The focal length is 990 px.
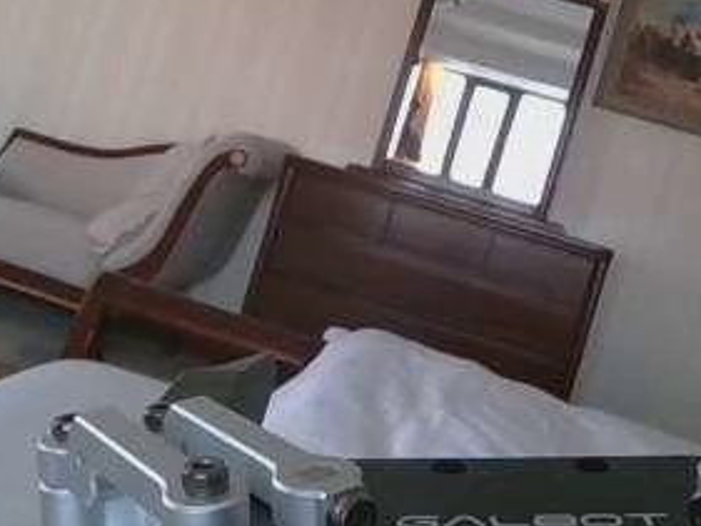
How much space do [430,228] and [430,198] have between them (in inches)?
4.00

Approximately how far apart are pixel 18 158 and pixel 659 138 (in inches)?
97.72

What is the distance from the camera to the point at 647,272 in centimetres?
367.7

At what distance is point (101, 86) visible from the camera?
3956mm

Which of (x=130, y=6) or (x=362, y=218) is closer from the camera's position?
(x=362, y=218)

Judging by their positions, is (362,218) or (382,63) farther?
(382,63)

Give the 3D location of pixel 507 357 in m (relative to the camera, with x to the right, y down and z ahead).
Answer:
(0.529, 0.314, 3.316)

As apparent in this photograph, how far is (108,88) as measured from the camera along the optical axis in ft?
12.964

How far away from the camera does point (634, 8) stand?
361.5cm

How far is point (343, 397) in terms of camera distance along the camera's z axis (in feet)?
4.582

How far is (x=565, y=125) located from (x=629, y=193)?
0.358 meters

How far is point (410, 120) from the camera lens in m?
3.751

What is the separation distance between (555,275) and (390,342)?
1603mm

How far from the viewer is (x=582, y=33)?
3.625 meters

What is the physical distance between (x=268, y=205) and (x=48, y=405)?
82.57 inches

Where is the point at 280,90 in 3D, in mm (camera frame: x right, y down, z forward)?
(-270, -676, 3851)

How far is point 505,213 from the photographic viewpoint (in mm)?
3685

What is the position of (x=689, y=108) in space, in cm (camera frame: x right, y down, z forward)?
(129.2, -58.4, 360.8)

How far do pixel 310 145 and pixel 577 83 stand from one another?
1.058m

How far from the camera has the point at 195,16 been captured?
3.884 metres
